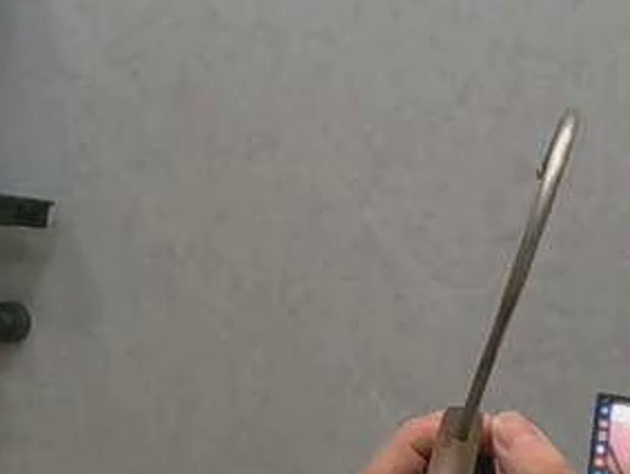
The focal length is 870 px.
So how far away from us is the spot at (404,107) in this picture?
Approximately 1161 mm.
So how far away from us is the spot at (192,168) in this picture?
Approximately 1248 mm.
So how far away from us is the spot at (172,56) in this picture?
Approximately 1257 mm.
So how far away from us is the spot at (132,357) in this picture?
Approximately 1276 mm.
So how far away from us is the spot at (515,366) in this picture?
Approximately 1110 mm.
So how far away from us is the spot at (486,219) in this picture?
Approximately 1129 mm.
